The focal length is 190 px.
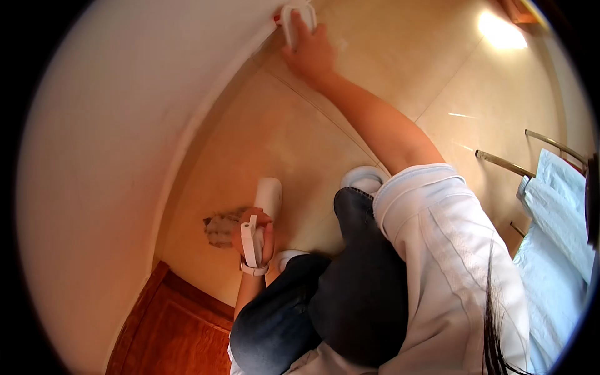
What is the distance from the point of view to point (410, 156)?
0.203 meters

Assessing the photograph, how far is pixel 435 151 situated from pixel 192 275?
2.665ft

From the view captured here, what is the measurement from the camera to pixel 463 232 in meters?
0.118

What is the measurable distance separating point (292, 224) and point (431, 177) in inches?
16.21

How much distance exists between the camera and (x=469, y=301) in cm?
7.6

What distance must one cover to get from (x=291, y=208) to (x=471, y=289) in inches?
17.68

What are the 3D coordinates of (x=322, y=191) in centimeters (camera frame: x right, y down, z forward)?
(3.4, -2.2, 48.9)

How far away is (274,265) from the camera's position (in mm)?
544

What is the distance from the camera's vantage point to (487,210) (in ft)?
1.617

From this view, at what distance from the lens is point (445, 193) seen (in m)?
0.146

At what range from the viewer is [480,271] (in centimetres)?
8.8

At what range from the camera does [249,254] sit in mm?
259

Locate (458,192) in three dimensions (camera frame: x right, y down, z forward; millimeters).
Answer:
(144, -7, 143)

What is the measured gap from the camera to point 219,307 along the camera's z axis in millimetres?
641

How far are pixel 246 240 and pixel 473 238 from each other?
26.0 centimetres

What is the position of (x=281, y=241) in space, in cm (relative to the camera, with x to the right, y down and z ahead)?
(-7.8, 11.9, 53.1)
